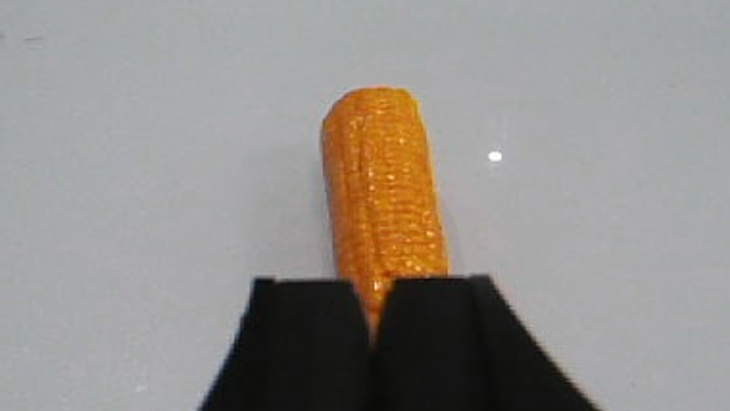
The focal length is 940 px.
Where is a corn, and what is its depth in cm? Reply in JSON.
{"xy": [375, 148], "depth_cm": 35.3}
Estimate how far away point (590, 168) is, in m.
0.41
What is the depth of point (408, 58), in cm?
49.7
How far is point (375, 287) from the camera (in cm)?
29.9
